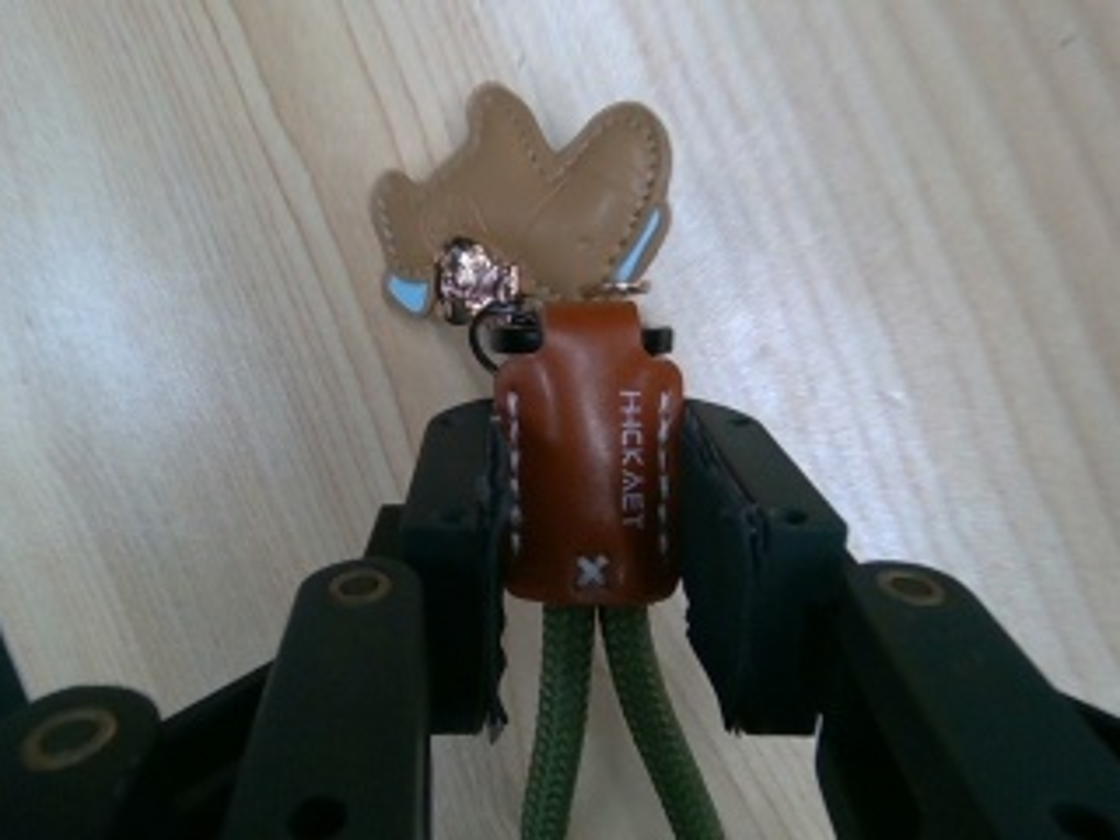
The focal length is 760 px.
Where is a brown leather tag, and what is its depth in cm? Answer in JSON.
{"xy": [589, 397], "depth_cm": 8.5}
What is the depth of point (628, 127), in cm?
12.5
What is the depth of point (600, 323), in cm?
8.5
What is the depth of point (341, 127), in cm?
14.3
